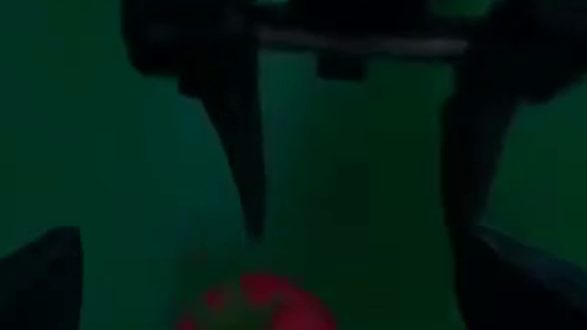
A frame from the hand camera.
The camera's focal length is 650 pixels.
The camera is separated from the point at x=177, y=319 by 0.306 m.
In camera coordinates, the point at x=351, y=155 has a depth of 0.367 m.
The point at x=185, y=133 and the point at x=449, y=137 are 0.158 m apart.
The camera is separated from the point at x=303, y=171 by 0.359 m.
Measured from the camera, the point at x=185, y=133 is 0.372 m away.
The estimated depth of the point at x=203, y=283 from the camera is 0.317 m.
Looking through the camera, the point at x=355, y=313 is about 0.313 m away.
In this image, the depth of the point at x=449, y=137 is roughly 0.278 m.
